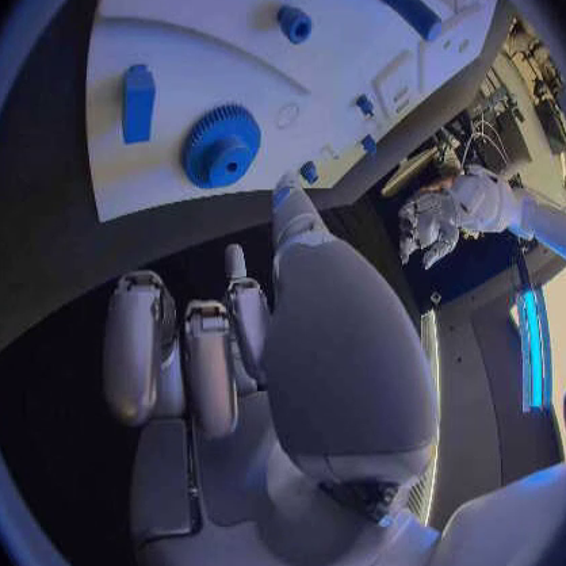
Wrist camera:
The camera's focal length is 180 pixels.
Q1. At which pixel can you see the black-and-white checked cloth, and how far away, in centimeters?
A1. Black-and-white checked cloth not found.

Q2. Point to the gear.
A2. 221,142

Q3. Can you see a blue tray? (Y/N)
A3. N.

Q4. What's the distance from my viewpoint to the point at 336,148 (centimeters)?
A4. 23.3 centimeters.

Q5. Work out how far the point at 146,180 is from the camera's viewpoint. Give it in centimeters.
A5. 10.5 centimeters.

